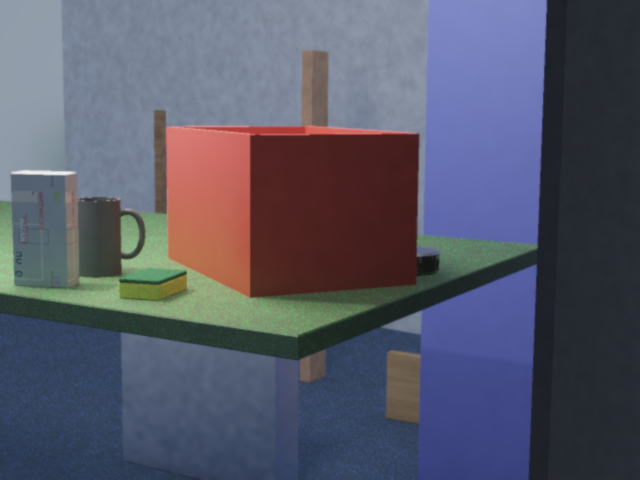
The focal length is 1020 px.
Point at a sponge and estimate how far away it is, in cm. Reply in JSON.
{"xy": [152, 284], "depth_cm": 135.4}
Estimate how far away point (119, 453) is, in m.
3.225
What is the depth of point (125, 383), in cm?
311.3
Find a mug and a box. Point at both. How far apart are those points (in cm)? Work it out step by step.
Mug: at (104, 236), depth ≈ 152.3 cm
Box: at (45, 229), depth ≈ 143.6 cm
Offset across the image ≈ 6.5 cm
Depth offset = 152.3 - 143.6 = 8.7 cm
Straight-line distance = sqrt(offset across the image^2 + depth offset^2) = sqrt(6.5^2 + 8.7^2) = 10.9 cm
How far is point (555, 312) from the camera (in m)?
0.999
